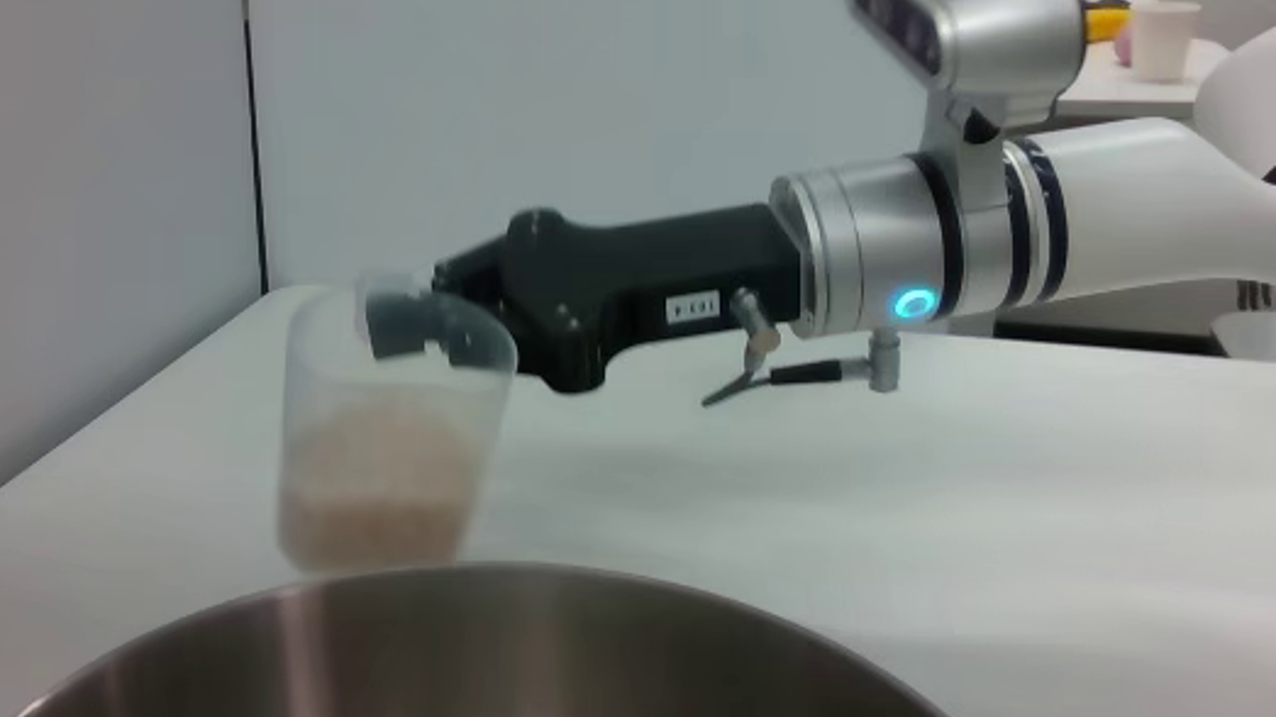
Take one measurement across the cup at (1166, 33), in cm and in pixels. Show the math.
Physical size ≈ 8.4 cm
Opposite edges: (1166, 3), (1166, 81)
Size in the image = 81 - 3 = 78 px
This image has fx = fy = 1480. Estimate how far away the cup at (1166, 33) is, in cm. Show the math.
Distance = focal length * physical size / size in the image = 1480 * 8.4 / 78 = 159.4 cm
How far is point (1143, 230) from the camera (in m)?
0.454
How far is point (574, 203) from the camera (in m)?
0.841
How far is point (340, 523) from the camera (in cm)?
46.6
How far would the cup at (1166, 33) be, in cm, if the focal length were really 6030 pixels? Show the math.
Distance = focal length * physical size / size in the image = 6030 * 8.4 / 78 = 649.4 cm
